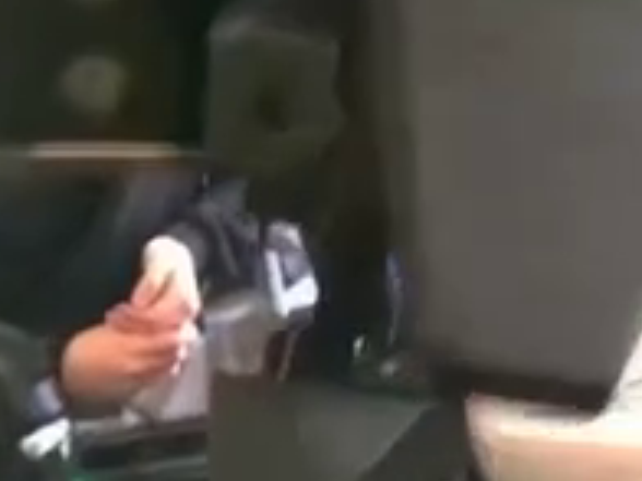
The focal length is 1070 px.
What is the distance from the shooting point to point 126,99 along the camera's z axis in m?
0.16

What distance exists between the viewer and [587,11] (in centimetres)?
8.4

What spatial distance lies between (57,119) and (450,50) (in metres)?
0.09

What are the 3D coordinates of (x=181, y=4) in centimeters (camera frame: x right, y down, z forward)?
(-1.9, -3.4, 15.9)

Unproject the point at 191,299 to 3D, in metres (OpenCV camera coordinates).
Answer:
(-0.136, 0.066, 1.239)

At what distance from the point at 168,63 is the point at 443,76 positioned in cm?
8.5

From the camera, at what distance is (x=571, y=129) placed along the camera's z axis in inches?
3.21

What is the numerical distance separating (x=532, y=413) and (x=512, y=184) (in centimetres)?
2.1

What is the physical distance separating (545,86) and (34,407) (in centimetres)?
59.8

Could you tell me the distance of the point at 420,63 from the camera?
3.33 inches

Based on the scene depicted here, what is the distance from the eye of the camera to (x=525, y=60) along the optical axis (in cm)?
8.3

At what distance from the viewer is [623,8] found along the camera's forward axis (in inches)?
3.31

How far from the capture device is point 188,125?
168mm

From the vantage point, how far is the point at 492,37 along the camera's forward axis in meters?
0.08

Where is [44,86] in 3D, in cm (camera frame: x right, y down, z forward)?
(-3.8, -2.2, 16.1)

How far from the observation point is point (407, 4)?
3.41 inches
